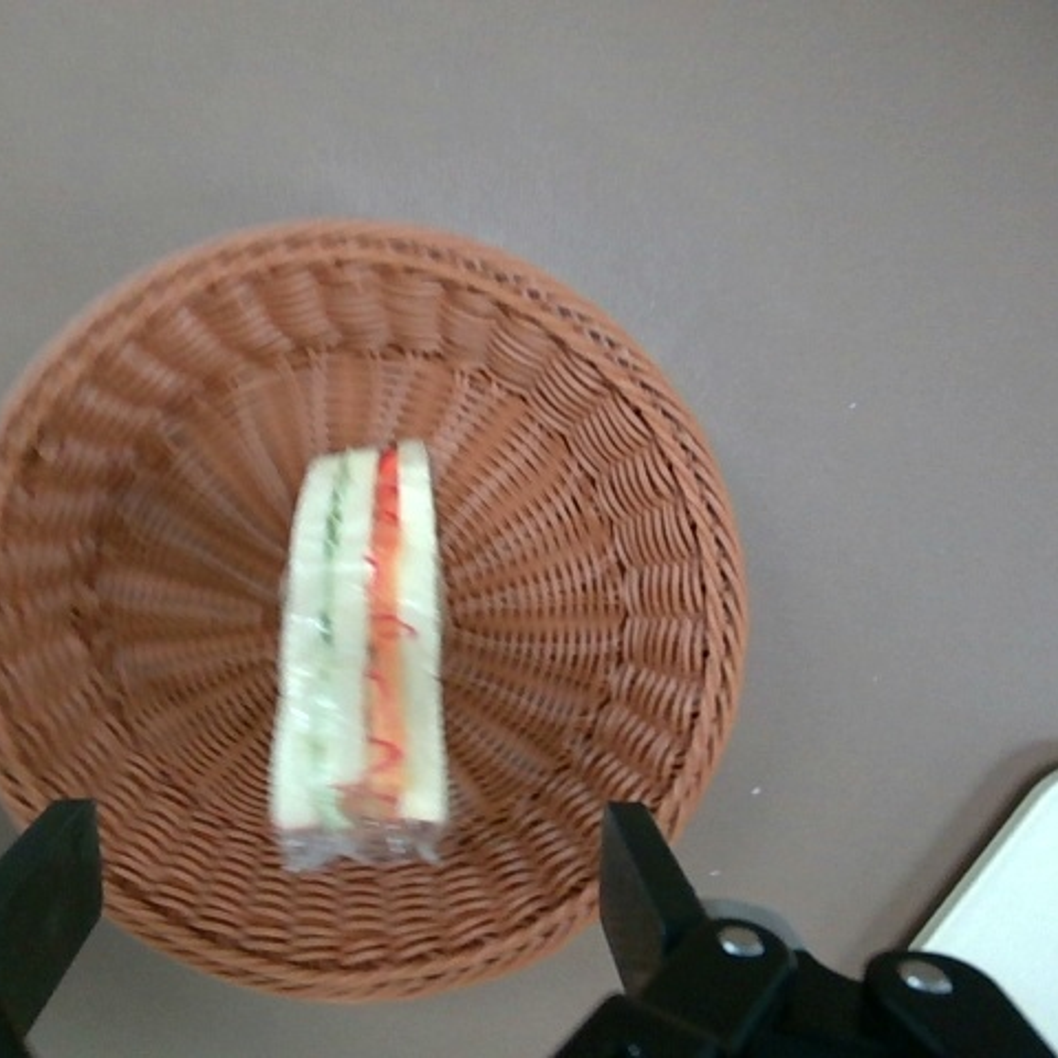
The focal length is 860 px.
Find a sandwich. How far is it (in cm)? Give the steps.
Location: (358, 653)
Edges: (278, 659), (441, 653)
Size in pixels = sqrt((441 - 278)^2 + (659 - 653)^2) = 163 px
Physical size: about 5.1 cm
Depth = focal length * physical size / size in pixels = 860 * 5.1 / 163 = 26.9 cm
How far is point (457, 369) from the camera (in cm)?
34.1
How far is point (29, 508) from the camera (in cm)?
31.8
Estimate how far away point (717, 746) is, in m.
0.320
